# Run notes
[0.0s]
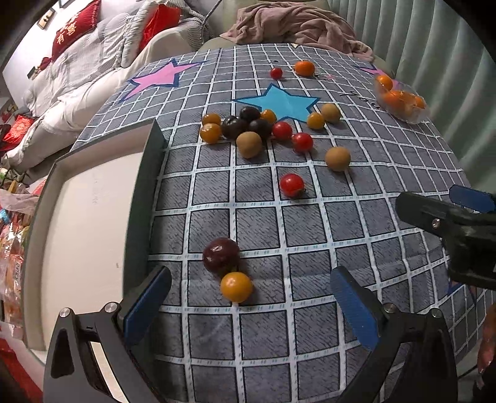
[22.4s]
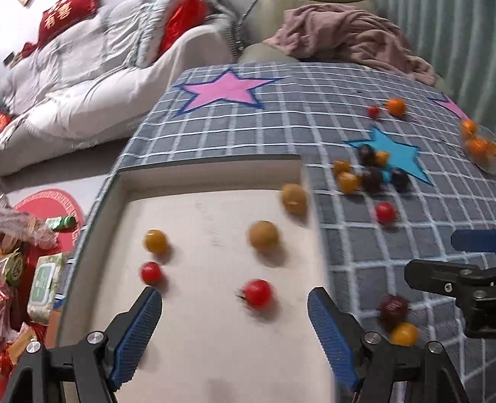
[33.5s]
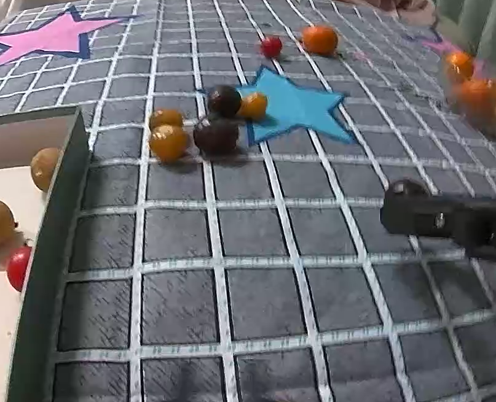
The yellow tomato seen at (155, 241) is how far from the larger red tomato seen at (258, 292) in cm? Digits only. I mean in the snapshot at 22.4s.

10.0

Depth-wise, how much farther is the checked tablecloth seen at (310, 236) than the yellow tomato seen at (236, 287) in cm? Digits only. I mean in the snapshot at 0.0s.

3.2

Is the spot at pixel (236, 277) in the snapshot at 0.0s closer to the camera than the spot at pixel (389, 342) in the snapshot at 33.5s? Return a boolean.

True

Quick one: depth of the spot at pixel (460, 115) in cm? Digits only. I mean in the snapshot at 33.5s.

35.0

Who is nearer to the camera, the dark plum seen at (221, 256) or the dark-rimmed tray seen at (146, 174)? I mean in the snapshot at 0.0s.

dark plum

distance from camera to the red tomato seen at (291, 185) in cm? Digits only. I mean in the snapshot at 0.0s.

15.5

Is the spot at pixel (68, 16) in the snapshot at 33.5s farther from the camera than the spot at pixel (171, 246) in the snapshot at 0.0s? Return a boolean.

True

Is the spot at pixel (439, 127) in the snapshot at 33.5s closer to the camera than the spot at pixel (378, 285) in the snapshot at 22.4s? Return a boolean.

False

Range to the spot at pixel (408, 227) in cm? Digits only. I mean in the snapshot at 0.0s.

14.4

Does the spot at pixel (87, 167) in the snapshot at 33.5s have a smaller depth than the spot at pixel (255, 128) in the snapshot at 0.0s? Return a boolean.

False

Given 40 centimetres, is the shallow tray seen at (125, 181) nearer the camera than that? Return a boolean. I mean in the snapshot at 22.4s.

True

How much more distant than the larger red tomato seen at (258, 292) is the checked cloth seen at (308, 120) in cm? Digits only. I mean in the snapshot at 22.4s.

17.7

